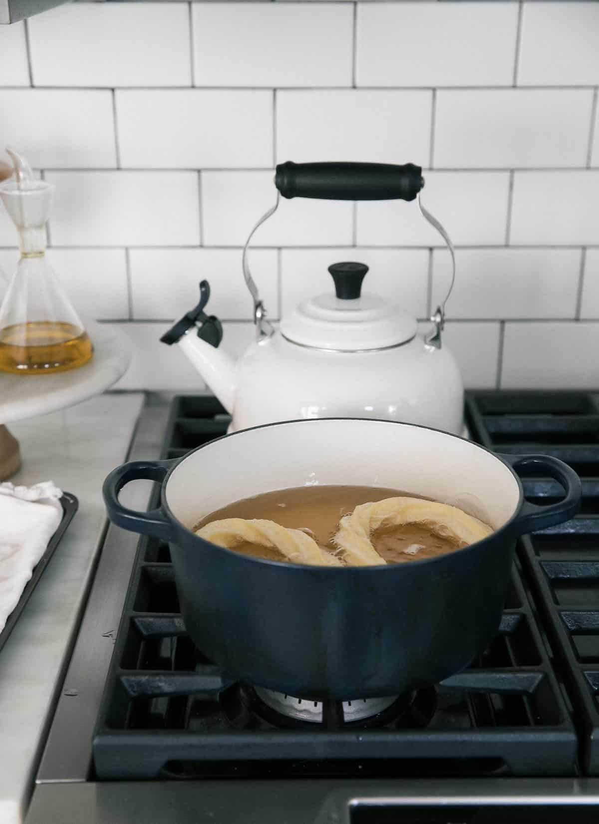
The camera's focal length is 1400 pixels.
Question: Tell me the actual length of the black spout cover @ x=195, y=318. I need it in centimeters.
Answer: close to 6.6 cm

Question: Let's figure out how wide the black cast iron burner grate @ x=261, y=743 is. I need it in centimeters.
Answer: It's about 32.4 cm across.

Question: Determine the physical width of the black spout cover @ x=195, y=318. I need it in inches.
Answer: It's about 1.6 in across.

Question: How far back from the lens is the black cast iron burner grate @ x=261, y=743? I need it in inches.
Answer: Somewhere near 36.3 in.

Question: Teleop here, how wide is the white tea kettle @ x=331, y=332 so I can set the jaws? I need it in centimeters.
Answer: The white tea kettle @ x=331, y=332: about 24.0 cm.

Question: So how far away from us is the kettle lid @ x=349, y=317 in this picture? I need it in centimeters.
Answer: Somewhere near 119.2 cm.

